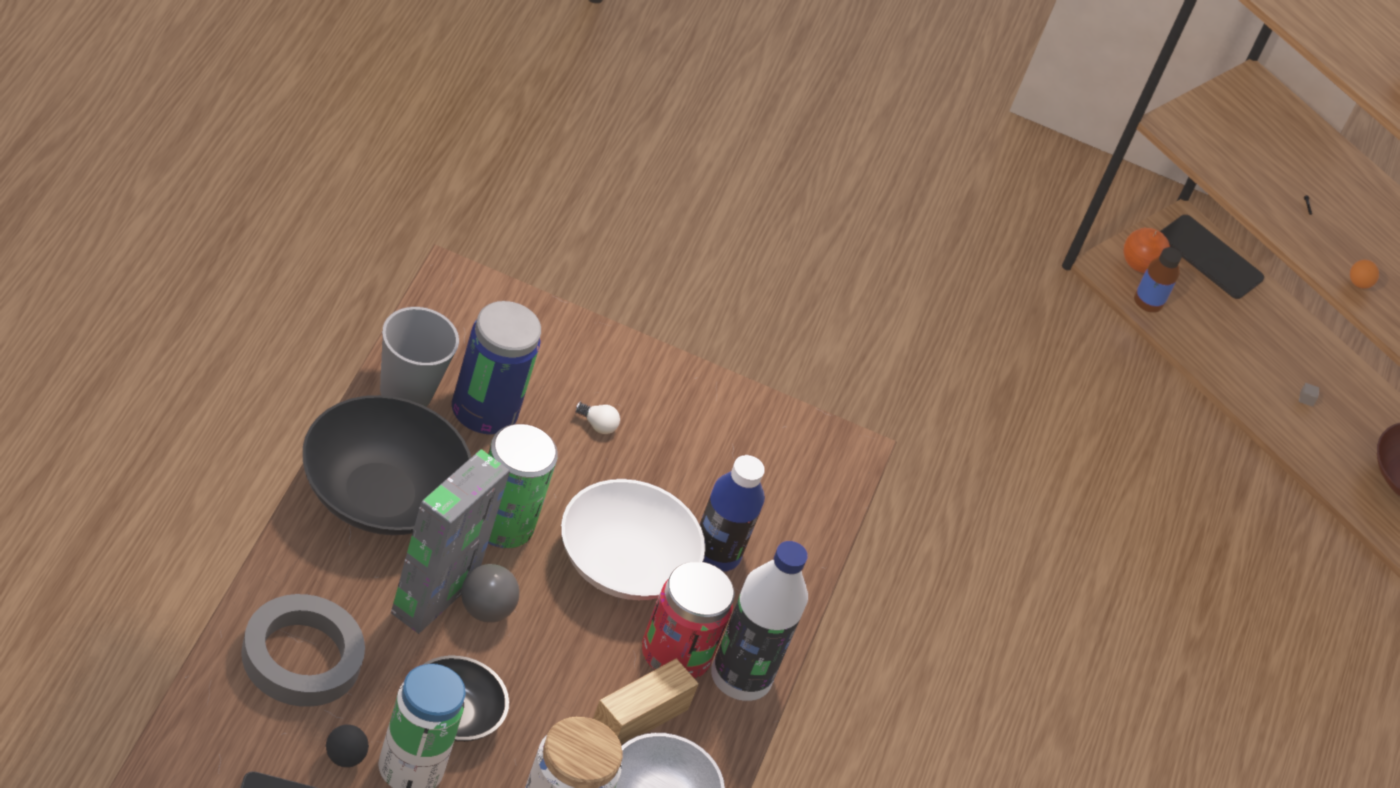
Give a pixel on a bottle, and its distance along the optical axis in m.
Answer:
(762,625), 3.188 m

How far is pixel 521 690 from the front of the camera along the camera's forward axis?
126.79 inches

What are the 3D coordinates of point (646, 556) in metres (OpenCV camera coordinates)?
(-0.054, 0.163, 3.360)

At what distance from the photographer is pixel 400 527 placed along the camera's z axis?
3252 mm

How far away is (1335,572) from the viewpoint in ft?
15.388

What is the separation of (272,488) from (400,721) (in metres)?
1.343

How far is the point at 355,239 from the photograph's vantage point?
183.62 inches

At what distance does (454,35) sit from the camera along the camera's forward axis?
16.340 ft

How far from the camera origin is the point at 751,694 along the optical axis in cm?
327.0

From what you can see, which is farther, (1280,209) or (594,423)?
(1280,209)

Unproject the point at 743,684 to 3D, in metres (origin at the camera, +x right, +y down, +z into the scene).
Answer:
(0.042, 0.282, 3.257)

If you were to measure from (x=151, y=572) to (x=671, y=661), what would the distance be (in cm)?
118.4

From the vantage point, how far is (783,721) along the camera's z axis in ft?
14.080

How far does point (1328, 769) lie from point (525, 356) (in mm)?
1596

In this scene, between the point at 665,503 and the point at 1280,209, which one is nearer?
the point at 665,503

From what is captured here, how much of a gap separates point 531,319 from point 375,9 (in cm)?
172.8

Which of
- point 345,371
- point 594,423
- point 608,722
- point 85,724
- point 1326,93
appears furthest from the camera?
point 1326,93

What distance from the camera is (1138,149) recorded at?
5124mm
